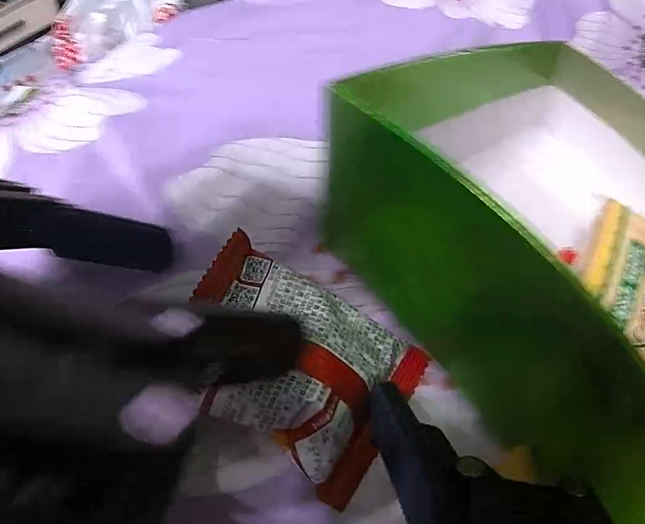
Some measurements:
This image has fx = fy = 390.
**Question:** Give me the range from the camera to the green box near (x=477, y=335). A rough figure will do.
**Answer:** 10 centimetres.

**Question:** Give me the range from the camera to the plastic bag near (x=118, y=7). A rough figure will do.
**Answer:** 48 centimetres.

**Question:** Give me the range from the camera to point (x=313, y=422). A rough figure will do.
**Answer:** 10 centimetres.

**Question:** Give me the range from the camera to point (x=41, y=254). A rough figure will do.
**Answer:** 14 centimetres.

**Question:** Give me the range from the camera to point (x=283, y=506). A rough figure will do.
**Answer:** 10 centimetres.

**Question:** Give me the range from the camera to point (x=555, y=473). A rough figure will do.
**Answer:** 9 centimetres.

